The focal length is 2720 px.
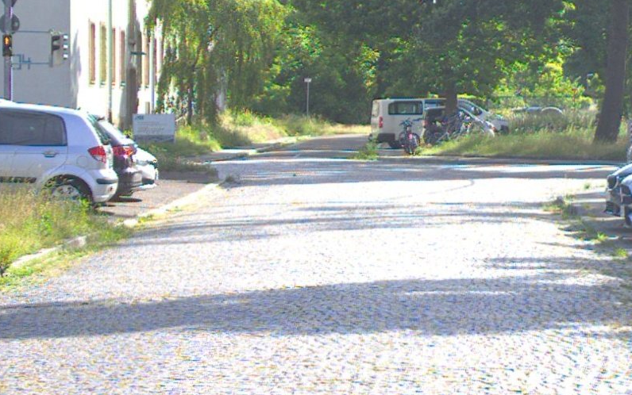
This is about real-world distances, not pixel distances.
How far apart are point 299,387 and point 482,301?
251 inches

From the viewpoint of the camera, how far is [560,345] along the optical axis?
56.4 feet

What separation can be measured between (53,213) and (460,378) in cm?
1567

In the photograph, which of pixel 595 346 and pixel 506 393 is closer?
pixel 506 393

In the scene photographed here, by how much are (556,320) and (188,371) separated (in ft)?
15.3

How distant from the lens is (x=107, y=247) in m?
29.2

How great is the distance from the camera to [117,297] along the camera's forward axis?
21.7m

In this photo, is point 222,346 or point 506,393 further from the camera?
point 222,346

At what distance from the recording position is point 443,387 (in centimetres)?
1449

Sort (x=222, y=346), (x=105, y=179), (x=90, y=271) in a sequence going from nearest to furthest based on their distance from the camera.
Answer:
(x=222, y=346) → (x=90, y=271) → (x=105, y=179)

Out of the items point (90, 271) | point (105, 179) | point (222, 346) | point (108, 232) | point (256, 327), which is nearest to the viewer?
point (222, 346)

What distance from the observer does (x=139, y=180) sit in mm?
38075

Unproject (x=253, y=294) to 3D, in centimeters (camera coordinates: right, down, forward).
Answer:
(-48, 75, 2119)

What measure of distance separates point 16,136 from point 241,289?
45.6 feet

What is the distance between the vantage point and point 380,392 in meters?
14.3

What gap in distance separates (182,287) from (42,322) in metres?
3.35

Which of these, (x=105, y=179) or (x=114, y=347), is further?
(x=105, y=179)

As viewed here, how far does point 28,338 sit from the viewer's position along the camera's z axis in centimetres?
1783

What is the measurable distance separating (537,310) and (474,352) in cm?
352

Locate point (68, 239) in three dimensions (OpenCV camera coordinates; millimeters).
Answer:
(-2623, 448, 29089)

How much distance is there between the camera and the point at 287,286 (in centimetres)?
2210

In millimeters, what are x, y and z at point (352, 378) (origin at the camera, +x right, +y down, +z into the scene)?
(200, 979, 14814)

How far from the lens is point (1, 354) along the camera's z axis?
16783mm
